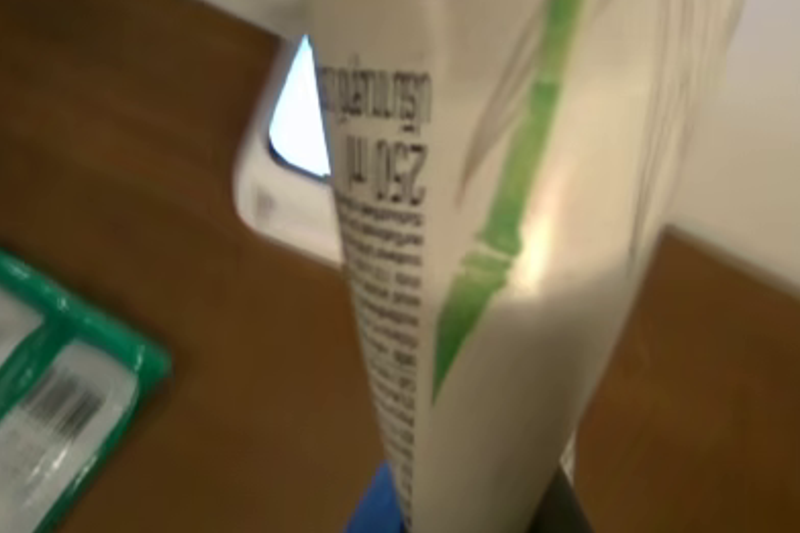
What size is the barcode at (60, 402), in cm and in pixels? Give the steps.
Real size: about 3.4 cm
Opposite edges: (39, 384), (86, 423)
Size in the image = sqrt((86 - 39)^2 + (423 - 384)^2) = 61 px
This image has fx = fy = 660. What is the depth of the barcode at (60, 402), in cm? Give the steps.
Depth = focal length * real size / size in the image = 660 * 3.4 / 61 = 36.8 cm
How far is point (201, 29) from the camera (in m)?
0.481
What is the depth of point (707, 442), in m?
0.453
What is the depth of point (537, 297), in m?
0.063
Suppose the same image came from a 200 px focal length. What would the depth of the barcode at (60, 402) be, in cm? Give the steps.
Depth = focal length * real size / size in the image = 200 * 3.4 / 61 = 11.1 cm
